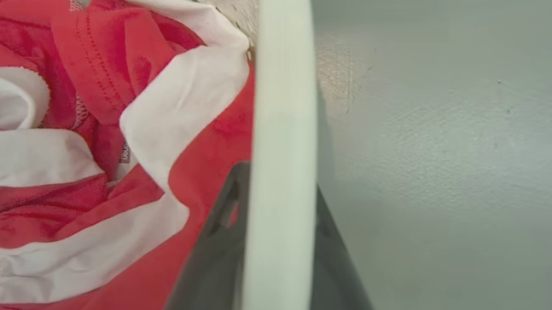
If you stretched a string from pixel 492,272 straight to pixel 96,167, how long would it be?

around 18.8 cm

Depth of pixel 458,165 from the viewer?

around 19.4 cm

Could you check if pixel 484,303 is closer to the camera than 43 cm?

yes

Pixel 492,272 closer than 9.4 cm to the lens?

no

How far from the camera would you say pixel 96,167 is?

around 19.4 cm

